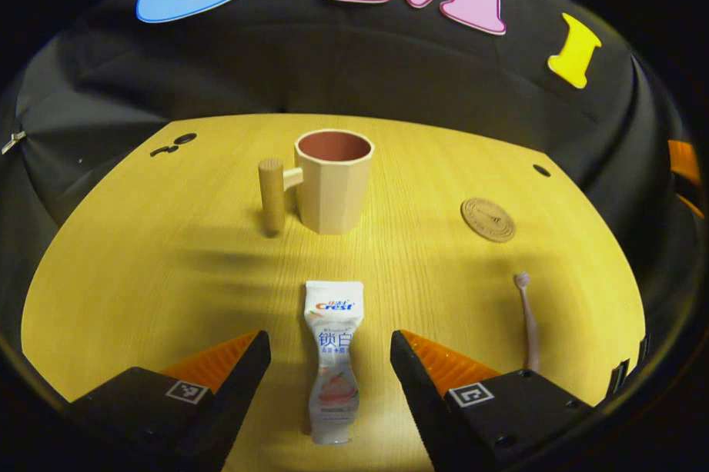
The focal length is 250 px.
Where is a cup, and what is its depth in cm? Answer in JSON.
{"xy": [332, 151], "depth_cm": 25.6}
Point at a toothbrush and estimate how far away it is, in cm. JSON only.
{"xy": [521, 278], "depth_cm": 22.4}
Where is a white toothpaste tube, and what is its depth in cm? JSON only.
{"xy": [332, 300], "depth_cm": 18.9}
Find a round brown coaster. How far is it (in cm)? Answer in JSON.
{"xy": [490, 221], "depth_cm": 29.2}
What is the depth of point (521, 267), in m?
0.241
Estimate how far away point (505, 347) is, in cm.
17.4
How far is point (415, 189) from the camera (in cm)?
33.0
